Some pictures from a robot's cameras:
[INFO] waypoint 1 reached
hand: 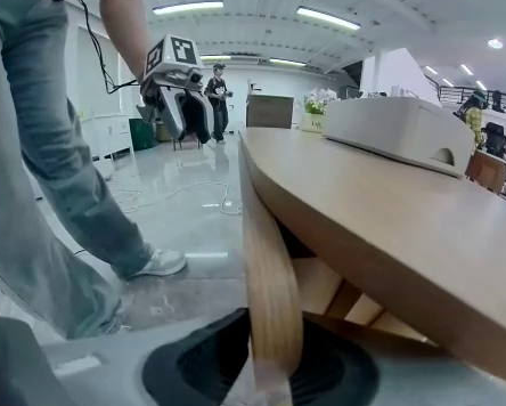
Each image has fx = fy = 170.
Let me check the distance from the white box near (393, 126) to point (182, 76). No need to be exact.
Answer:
35 centimeters
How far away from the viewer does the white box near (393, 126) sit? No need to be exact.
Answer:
19 centimeters
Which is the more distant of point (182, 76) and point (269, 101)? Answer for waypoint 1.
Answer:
point (269, 101)
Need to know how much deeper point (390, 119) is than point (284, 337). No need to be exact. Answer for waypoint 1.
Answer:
13 centimeters
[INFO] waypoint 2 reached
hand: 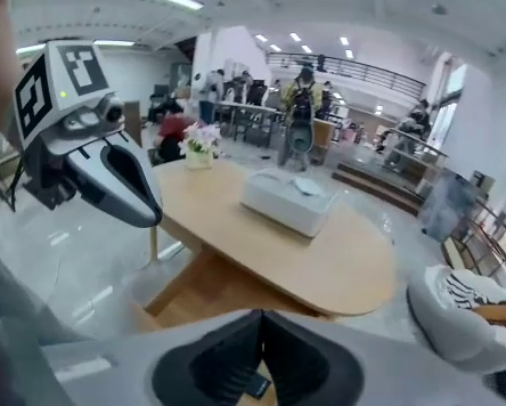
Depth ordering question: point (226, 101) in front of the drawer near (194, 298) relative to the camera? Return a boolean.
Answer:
false
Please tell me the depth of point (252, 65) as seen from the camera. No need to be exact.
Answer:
421 centimeters
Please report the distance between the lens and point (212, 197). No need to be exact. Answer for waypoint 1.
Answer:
123 centimeters
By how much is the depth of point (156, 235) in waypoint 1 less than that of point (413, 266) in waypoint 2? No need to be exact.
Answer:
27 centimeters
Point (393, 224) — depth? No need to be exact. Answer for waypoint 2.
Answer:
168 centimeters
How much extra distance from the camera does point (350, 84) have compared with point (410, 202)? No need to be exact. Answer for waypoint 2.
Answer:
160 centimeters
